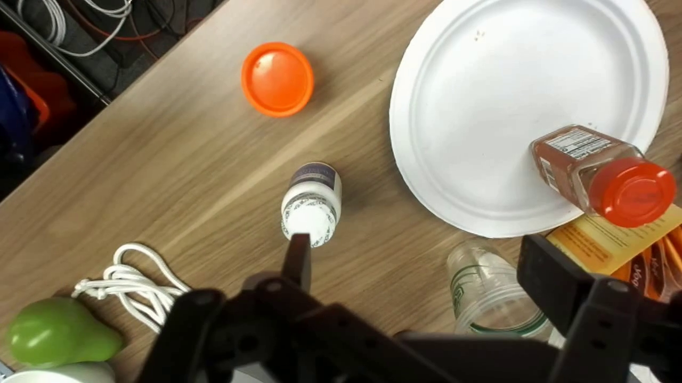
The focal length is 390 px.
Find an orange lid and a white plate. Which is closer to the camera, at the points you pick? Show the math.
Orange lid: pixel (275, 68), depth ≈ 27.4 cm
White plate: pixel (519, 68), depth ≈ 31.9 cm
Depths: 27.4 < 31.9
Closer: orange lid
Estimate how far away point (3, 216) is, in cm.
37.9
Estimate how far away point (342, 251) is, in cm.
38.6
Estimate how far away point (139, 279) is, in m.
0.39
